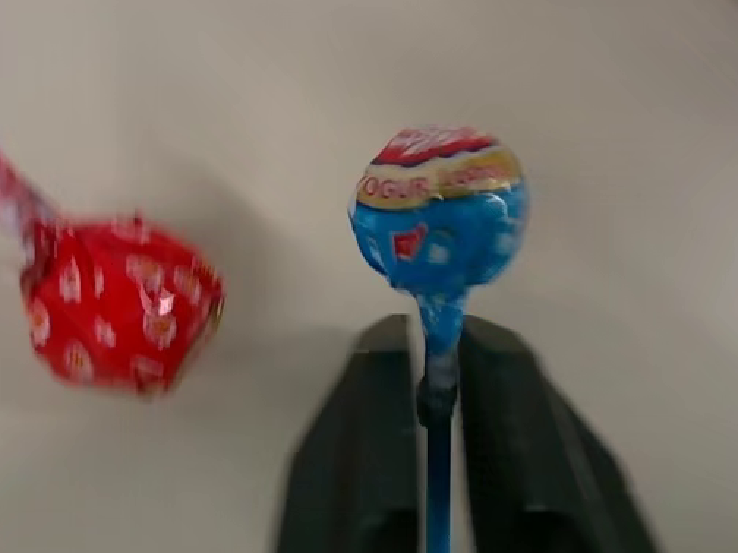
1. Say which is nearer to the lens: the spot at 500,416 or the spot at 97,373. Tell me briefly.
Going with the spot at 500,416.
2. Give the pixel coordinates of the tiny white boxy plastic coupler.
The camera can't see the tiny white boxy plastic coupler from here.
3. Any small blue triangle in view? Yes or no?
no
